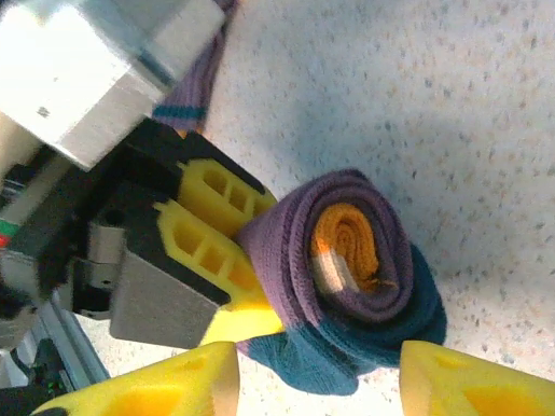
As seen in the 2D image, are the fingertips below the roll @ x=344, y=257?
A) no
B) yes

B)

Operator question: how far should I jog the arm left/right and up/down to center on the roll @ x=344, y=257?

right 0.8 cm and up 0.2 cm

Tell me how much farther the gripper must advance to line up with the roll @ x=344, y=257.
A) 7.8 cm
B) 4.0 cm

B)

